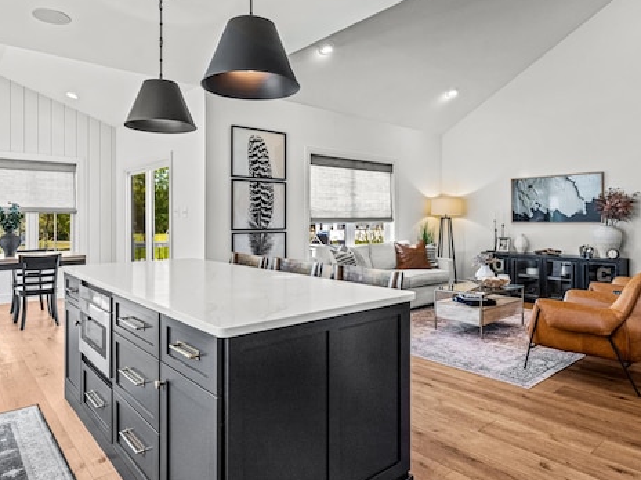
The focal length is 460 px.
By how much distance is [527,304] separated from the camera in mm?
6486

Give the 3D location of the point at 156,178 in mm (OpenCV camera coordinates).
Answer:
(-2180, -818, 6019)

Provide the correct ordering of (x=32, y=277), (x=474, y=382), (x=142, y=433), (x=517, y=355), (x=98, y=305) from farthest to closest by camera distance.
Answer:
(x=32, y=277) → (x=517, y=355) → (x=474, y=382) → (x=98, y=305) → (x=142, y=433)

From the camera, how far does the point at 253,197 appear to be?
17.4 feet

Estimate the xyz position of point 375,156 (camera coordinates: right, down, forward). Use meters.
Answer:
(0.80, -1.24, 6.84)

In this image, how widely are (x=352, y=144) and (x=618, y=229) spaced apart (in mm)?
3532

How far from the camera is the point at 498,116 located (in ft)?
23.4

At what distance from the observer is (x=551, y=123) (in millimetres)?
6567

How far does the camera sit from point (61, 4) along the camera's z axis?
117 inches

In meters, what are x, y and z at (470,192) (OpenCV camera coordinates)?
(2.42, -0.78, 7.56)

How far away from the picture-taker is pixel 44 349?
412 centimetres

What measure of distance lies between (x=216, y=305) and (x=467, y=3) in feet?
15.4

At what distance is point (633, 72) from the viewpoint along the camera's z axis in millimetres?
5809

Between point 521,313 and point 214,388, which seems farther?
point 521,313

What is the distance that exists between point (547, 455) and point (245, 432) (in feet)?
5.69

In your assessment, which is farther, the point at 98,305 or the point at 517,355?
the point at 517,355

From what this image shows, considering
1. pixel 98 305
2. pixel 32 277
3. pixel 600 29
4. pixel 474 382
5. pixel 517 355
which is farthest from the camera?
pixel 600 29

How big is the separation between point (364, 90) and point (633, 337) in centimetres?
412

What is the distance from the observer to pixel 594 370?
374 centimetres

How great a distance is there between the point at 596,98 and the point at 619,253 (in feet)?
6.65

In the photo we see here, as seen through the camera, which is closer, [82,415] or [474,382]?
[82,415]

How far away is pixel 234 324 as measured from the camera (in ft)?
4.60

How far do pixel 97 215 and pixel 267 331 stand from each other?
21.3ft
